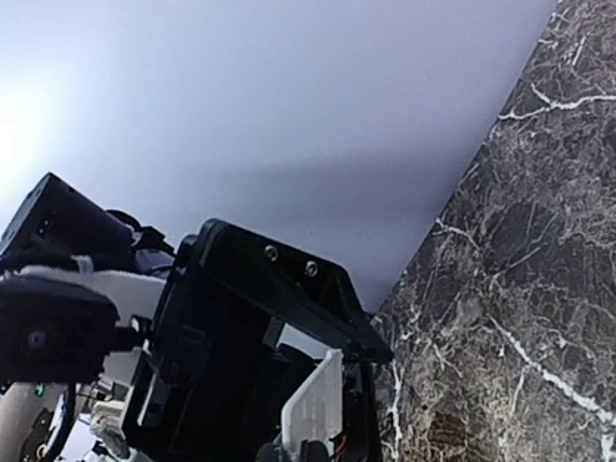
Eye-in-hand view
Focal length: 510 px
the spot at pixel (98, 456) vs the spot at pixel (396, 381) nearer - the spot at pixel (396, 381)
depth of the spot at pixel (502, 419) - 33.7 centimeters
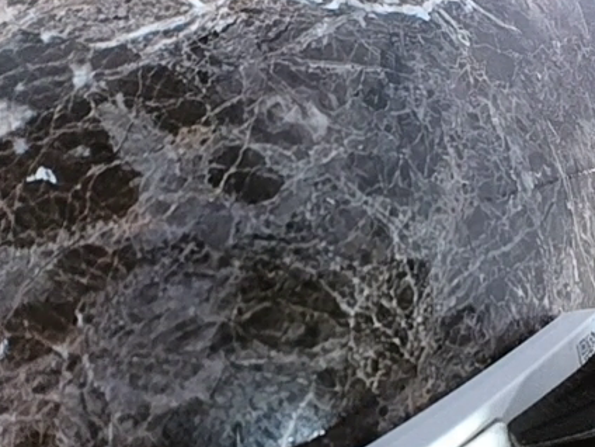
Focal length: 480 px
the spot at pixel (249, 139) vs the spot at pixel (171, 312) nearer - the spot at pixel (171, 312)
depth of the spot at pixel (581, 297) - 19.8 centimeters
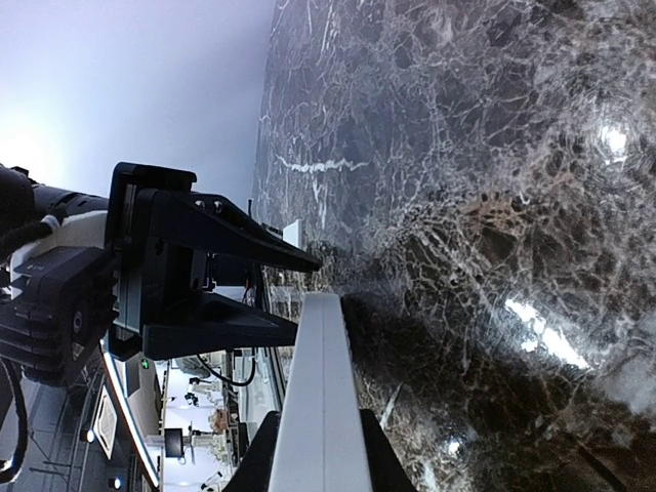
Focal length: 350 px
the spot at pixel (183, 432) vs the spot at pixel (350, 114) nearer - the spot at pixel (350, 114)
depth of the spot at pixel (300, 212) - 28.2 centimeters
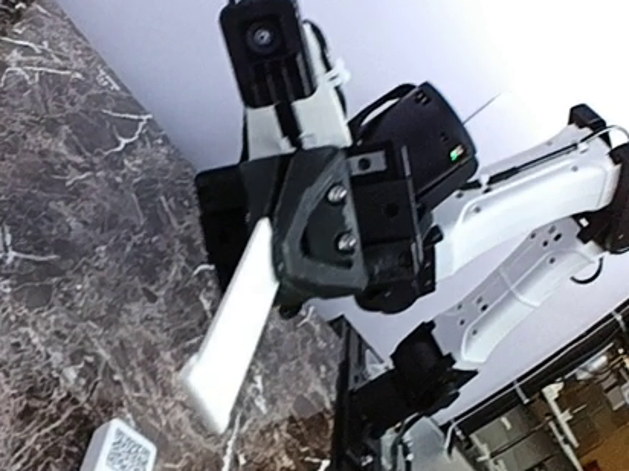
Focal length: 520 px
the spot at pixel (484, 198) vs the spot at pixel (96, 173) nearer - the spot at pixel (484, 198)
depth of the spot at pixel (199, 304) - 47.9 centimeters
